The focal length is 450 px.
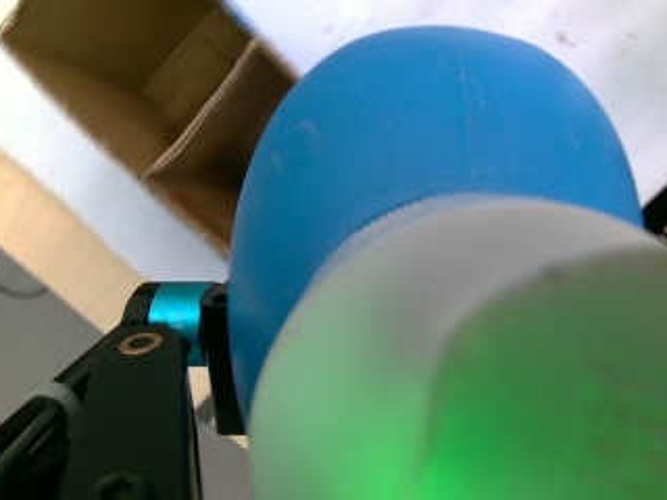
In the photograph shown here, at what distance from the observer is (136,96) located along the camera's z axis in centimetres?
37.3

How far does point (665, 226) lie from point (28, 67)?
0.60m

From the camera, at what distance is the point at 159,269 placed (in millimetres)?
427

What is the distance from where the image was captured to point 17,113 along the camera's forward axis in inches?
16.06

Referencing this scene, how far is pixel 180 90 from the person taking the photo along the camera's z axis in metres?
0.40

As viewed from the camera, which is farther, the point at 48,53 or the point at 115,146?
the point at 48,53

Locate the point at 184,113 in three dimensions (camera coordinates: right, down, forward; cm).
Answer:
(-12.7, -11.7, 39.6)

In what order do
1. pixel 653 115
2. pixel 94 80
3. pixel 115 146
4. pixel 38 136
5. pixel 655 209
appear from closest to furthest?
pixel 115 146, pixel 94 80, pixel 653 115, pixel 38 136, pixel 655 209

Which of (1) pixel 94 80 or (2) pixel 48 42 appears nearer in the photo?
(2) pixel 48 42

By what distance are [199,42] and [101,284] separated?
0.24 metres

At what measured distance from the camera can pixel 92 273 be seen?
0.44 metres

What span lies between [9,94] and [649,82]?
552 mm

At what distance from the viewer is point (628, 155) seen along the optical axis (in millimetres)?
385

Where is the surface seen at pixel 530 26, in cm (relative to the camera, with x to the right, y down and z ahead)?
(16.6, -18.9, 36.9)

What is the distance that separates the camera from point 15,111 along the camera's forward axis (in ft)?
1.34

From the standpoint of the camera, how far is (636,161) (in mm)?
385

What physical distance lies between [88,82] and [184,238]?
6.02 inches
